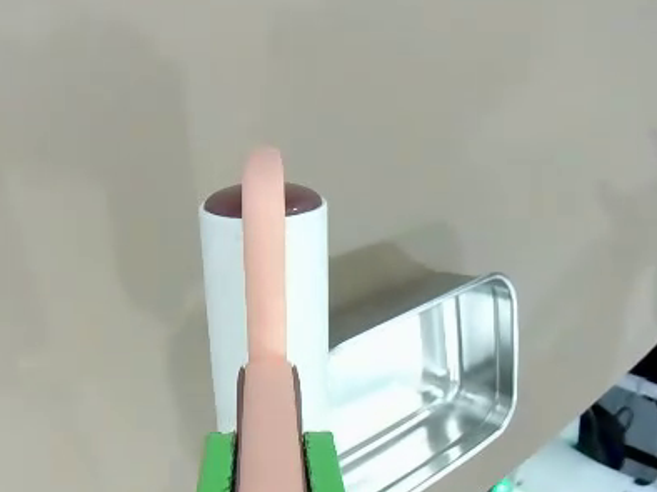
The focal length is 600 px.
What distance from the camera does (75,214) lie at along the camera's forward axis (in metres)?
0.279

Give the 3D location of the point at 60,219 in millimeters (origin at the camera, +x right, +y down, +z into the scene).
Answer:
(-129, -15, 275)

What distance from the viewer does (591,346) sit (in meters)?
0.610

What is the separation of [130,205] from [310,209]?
145mm

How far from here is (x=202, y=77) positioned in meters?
0.313

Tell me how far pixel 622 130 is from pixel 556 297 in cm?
21.1

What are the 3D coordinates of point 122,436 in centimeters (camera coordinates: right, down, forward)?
(-11.2, 10.3, 30.5)

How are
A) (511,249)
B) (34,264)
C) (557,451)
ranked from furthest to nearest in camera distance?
(557,451) → (511,249) → (34,264)

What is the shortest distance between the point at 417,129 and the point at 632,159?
356mm

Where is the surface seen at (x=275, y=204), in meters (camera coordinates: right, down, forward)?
(-0.014, -0.011, 0.162)

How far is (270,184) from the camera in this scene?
16.3 centimetres

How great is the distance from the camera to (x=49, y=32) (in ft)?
0.855

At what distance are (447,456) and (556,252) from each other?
235mm

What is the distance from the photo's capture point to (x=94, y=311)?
290 mm

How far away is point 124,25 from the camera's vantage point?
28.3 centimetres

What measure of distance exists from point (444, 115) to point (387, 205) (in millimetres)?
85

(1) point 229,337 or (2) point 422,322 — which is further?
(2) point 422,322

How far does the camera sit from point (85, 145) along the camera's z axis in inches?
10.97

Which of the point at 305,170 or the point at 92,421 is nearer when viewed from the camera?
the point at 92,421

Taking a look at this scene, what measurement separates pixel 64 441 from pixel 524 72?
1.442 feet

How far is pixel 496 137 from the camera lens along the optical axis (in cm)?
46.6

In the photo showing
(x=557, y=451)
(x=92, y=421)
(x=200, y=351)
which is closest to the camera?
(x=92, y=421)

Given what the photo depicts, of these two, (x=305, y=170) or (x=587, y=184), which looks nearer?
(x=305, y=170)
